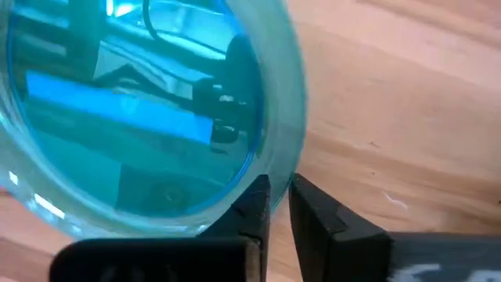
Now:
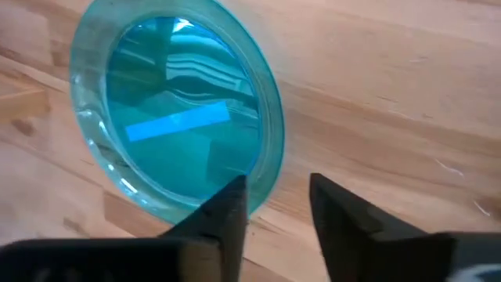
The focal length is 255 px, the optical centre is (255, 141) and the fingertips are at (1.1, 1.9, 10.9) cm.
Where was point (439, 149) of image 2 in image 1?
[385, 180]
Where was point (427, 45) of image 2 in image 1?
[381, 67]
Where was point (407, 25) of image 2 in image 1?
[362, 41]
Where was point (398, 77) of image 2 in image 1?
[348, 101]
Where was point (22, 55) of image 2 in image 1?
out of view
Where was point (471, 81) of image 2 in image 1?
[421, 108]
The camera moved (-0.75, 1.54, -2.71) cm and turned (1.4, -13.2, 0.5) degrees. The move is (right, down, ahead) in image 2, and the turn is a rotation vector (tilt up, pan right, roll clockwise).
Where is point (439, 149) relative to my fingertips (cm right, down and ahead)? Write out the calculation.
In image 1: (385, 180)
Lens distortion: small
Corrected for the turn = (385, 180) rotated by (-1.4, 13.2, -0.5) degrees = (472, 192)
Disparity in y = 192 - 149 = 43 px
Pixels from centre = 192 - 141 = 51 px
Depth = (focal length * move down - pixels from centre * move ahead) / disparity = (255 * 1.54 - 51 * (-2.71)) / 43 = (392.7 - (-138.21)) / 43 = 530.91 / 43 = 12.3 cm
Right of the camera = (x - centre x) * depth / focal length = (439 - 255) * 12.3 / 255 = 8.9 cm
Down from the camera = (y - centre y) * depth / focal length = (149 - 141) * 12.3 / 255 = 0.4 cm
From the fingertips = (right, down, depth) - fingertips = (8.9, 0.4, 12.3) - (1.1, 1.9, 10.9) = (7.8, -1.5, 1.4) cm
If I closed now, would that point be between the fingertips? no
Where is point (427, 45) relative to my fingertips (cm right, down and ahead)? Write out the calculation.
In image 1: (381, 67)
Lens distortion: small
Corrected for the turn = (381, 67) rotated by (-1.4, 13.2, -0.5) degrees = (463, 61)
Disparity in x = 463 - 427 = 36 px
Pixels from centre = 463 - 255 = 208 px
Depth = (focal length * move right - pixels from centre * move ahead) / disparity = (255 * (-0.75) - 208 * (-2.71)) / 36 = (-191.25 - (-563.68)) / 36 = 372.43 / 36 = 10.3 cm
Right of the camera = (x - centre x) * depth / focal length = (427 - 255) * 10.3 / 255 = 6.9 cm
Down from the camera = (y - centre y) * depth / focal length = (45 - 141) * 10.3 / 255 = -3.9 cm
From the fingertips = (right, down, depth) - fingertips = (6.9, -3.9, 10.3) - (1.1, 1.9, 10.9) = (5.8, -5.8, -0.6) cm
If I closed now, would that point be between the fingertips? no
